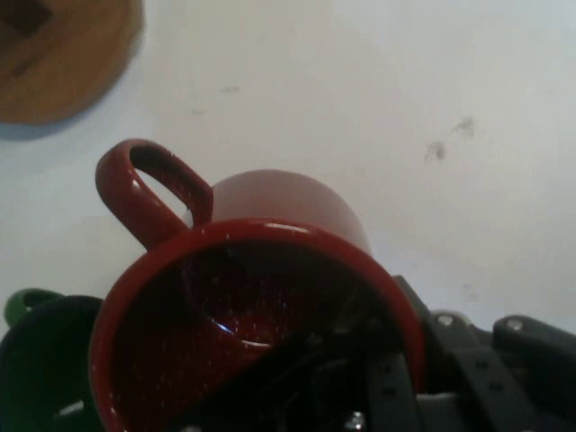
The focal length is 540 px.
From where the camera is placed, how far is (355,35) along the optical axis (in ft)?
1.096

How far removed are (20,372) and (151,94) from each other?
0.182 m

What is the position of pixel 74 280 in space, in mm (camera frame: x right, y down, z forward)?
(-136, 42, 349)

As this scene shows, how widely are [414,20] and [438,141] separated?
7.6 cm

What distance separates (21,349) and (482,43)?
0.297 meters

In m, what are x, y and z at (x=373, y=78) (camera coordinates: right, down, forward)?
(0.051, -0.082, 0.329)

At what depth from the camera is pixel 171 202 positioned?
34.2 centimetres

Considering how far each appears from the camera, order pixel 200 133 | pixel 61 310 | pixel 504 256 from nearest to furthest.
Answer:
pixel 61 310, pixel 504 256, pixel 200 133

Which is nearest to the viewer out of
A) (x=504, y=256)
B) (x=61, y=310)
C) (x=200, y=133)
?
(x=61, y=310)

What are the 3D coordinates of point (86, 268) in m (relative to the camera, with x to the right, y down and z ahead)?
(-0.128, 0.034, 0.348)

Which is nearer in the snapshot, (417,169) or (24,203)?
(417,169)

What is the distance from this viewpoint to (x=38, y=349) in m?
0.268

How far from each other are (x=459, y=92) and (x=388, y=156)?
5.5 cm

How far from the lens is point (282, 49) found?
0.342 meters

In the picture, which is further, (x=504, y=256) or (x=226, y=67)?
(x=226, y=67)

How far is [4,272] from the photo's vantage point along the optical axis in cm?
35.9

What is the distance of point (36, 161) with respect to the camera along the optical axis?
0.364 m

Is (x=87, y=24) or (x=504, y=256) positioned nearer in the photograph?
(x=504, y=256)

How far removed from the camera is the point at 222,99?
0.345 meters

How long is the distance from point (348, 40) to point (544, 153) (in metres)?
0.131

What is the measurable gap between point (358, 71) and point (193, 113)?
10.7cm

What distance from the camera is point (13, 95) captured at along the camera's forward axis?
1.164 ft

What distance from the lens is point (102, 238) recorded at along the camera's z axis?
349mm
